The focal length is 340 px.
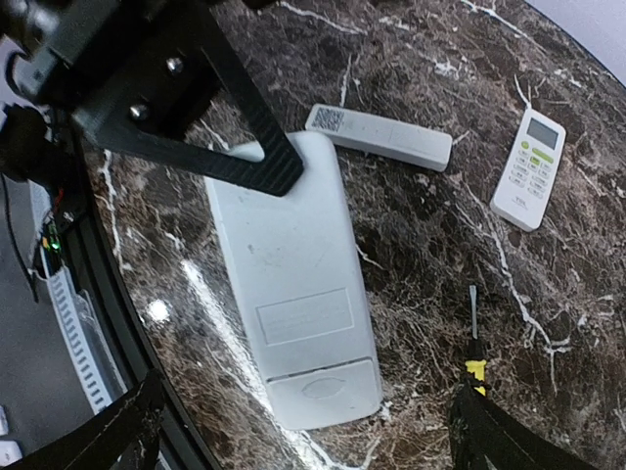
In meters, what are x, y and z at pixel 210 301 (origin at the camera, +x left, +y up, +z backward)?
(0.093, -0.065, -0.323)

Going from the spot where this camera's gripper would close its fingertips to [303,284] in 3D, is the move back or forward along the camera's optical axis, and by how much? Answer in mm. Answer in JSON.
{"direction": "forward", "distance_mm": 39}

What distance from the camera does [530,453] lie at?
2.00 inches

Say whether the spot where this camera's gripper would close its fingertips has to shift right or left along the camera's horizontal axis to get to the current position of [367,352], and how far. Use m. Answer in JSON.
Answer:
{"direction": "right", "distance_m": 0.027}

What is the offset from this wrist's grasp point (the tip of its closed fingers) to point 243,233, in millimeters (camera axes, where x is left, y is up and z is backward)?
(24, 53, -36)

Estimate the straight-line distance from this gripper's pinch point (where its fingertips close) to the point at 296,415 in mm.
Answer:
60

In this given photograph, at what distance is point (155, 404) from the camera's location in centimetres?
8.8

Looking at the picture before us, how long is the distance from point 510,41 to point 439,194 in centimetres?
27.1

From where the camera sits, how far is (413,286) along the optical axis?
291mm

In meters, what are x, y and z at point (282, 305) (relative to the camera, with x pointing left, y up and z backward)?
(0.009, -0.028, -0.134)

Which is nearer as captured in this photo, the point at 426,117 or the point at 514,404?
the point at 514,404

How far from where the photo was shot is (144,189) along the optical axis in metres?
0.378

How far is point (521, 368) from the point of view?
249mm

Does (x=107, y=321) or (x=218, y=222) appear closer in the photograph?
(x=218, y=222)

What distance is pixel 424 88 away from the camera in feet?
1.132

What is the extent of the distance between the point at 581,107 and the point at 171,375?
577 mm

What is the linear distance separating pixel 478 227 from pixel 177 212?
12.51 inches

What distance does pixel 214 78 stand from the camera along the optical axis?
118mm

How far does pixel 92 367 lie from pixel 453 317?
15.70 inches

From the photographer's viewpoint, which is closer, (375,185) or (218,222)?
(218,222)

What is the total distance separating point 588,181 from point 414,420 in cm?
31.6

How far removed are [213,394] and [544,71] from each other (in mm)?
546

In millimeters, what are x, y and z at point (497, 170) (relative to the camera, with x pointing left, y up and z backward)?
(-201, 67, -304)

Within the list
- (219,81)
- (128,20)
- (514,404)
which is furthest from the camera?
(514,404)

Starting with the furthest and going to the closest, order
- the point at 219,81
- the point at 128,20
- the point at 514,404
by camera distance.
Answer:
the point at 514,404
the point at 219,81
the point at 128,20

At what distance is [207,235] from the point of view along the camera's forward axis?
344mm

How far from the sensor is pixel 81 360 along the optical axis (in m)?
0.329
